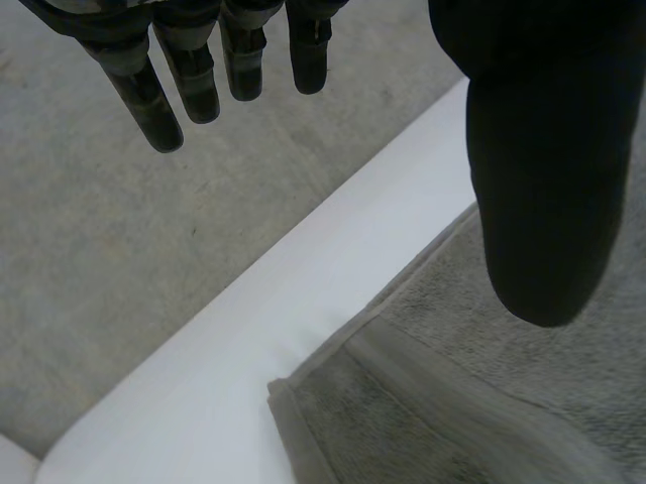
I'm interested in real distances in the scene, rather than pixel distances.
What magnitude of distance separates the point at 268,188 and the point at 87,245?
0.903ft

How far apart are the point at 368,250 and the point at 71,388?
468 millimetres

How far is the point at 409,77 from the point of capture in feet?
2.427

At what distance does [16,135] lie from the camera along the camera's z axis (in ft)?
1.636

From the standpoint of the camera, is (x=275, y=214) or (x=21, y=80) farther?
(x=275, y=214)

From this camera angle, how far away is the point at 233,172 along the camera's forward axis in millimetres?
619

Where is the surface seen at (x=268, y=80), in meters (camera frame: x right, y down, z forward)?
(-0.087, -0.263, 0.628)

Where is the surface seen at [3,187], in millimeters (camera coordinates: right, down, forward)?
(-407, -74, 499)

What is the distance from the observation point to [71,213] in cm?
53.3

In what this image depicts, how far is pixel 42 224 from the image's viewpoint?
521 millimetres

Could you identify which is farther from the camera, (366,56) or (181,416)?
(366,56)

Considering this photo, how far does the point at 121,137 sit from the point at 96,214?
0.112 m

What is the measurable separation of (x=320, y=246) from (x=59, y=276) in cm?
35.8

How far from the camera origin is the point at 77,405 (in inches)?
22.10

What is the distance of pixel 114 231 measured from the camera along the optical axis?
0.557m

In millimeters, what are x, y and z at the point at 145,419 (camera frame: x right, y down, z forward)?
(-202, 199, 446)

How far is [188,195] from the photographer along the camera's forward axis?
59.4 cm

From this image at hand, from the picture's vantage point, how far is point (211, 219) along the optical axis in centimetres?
61.2

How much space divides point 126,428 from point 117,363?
14.4cm

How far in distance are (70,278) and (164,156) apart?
0.213 metres

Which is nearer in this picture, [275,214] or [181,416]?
[181,416]
